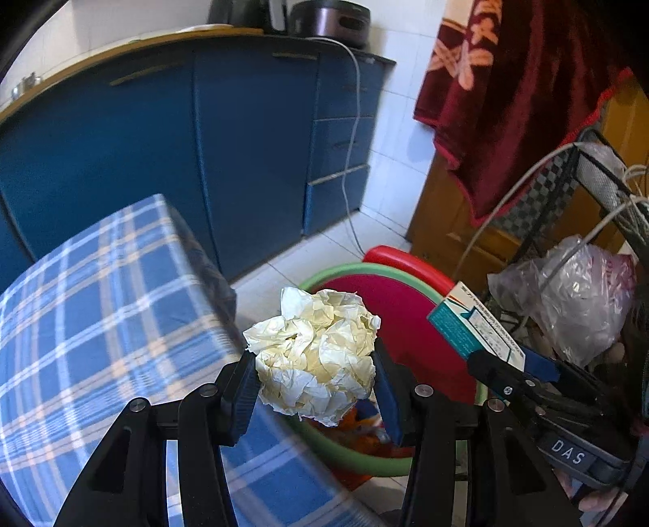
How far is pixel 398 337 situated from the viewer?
369 mm

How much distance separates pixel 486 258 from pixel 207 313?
3.118 ft

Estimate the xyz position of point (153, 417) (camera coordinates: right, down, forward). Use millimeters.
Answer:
(-56, 48, 61)

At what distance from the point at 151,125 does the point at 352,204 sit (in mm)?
949

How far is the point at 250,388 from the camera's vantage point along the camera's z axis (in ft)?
0.291

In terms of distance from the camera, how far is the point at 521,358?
0.140 metres

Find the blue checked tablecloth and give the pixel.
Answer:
(93, 316)

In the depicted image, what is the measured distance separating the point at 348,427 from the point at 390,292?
0.732ft

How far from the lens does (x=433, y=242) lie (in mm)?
925

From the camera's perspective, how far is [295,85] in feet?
1.756

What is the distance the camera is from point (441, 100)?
583mm

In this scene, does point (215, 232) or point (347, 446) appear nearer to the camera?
point (347, 446)

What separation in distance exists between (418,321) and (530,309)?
0.185 metres

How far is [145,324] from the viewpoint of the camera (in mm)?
159

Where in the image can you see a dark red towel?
(506, 93)

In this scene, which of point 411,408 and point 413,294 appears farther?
point 413,294

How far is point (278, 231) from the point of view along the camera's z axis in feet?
2.915

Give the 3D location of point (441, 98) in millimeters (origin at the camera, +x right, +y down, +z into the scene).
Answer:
(391, -571, 579)

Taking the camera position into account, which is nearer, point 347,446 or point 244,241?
point 347,446
